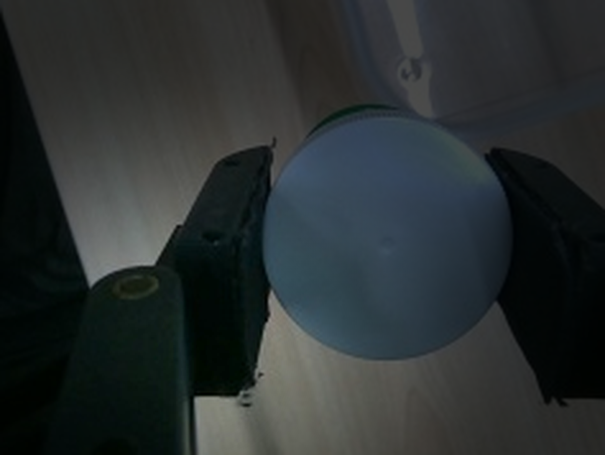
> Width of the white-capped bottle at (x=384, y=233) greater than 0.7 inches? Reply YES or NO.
YES
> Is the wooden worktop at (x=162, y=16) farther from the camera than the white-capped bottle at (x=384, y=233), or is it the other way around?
the wooden worktop
